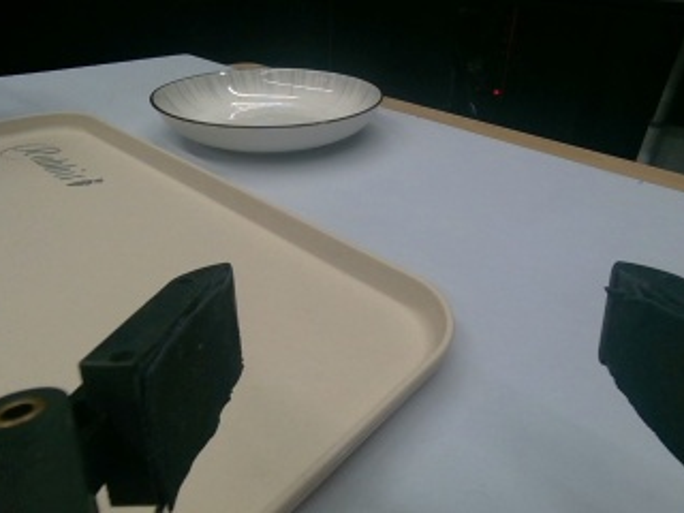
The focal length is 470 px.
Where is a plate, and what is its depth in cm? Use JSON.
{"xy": [266, 103], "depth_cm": 43.9}
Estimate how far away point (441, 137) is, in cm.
39.3
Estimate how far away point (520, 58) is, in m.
1.62
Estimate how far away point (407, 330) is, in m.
0.19
